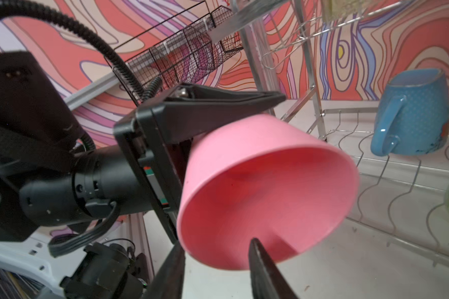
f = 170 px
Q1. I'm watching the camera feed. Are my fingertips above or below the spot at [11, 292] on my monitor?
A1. In the 2D image, the fingertips are above the spot at [11, 292].

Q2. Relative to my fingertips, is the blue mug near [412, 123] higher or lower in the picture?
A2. In the picture, the blue mug near [412, 123] appears higher than the fingertips.

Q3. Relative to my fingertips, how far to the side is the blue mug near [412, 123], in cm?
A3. 28.7 centimetres to the right, more or less.

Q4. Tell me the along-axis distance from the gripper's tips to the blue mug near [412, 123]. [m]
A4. The blue mug near [412, 123]: 0.169 metres.

